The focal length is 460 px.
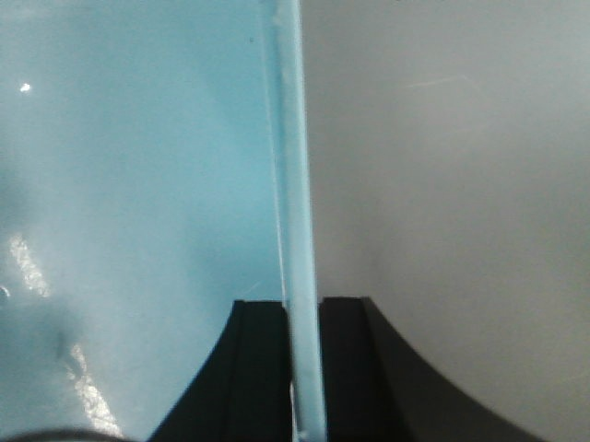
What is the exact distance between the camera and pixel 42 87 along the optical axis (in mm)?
189

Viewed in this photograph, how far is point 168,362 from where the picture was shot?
20.6 cm

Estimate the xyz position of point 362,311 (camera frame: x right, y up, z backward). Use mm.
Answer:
(15, -24, -104)

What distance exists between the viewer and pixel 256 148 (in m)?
0.199

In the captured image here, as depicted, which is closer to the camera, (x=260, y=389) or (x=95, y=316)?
(x=260, y=389)

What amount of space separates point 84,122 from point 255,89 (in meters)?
0.072

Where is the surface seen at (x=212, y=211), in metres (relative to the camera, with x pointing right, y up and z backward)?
(-0.036, -0.003, -0.201)

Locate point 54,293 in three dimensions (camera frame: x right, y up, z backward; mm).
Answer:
(-103, -38, -199)

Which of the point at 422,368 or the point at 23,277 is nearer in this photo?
the point at 422,368

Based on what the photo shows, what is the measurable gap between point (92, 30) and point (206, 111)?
5.5 cm

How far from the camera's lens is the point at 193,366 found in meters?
0.208

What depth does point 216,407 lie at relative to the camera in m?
0.078

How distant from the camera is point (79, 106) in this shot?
0.623ft

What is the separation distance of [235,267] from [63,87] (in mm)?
104

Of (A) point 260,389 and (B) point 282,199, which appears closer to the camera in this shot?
(A) point 260,389

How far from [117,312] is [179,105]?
9.5cm

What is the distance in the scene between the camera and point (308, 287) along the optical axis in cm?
11.6

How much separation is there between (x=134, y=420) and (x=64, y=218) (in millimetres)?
97

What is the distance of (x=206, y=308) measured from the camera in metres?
0.208

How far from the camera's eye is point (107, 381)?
206 millimetres

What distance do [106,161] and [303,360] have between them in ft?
0.446
